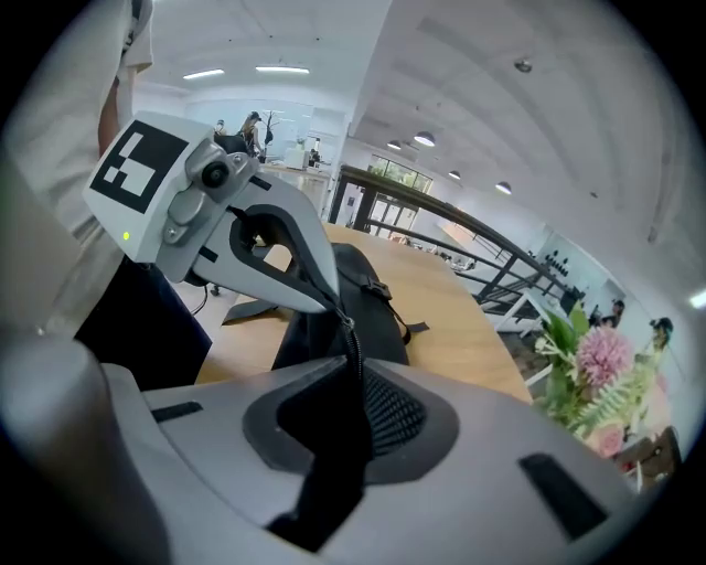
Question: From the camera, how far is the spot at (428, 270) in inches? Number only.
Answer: 26.5

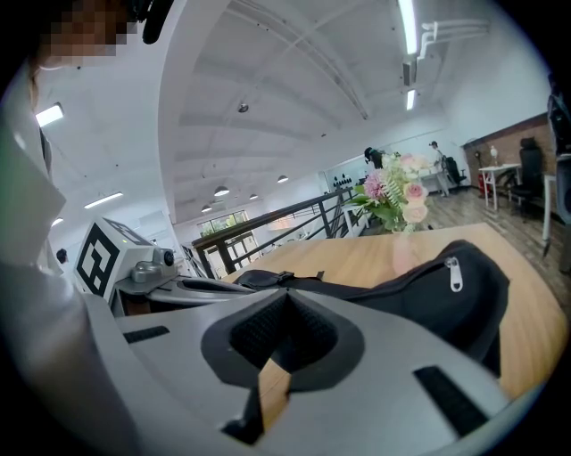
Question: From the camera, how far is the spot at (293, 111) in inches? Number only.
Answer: 123.3

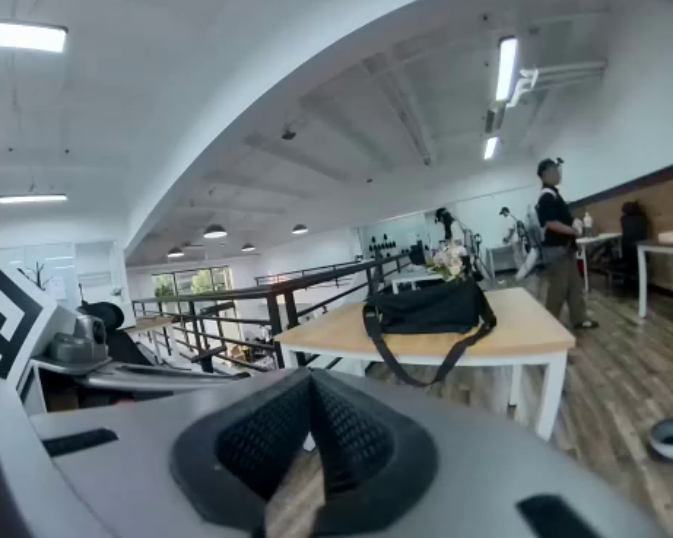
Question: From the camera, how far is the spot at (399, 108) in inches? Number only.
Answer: 124.5

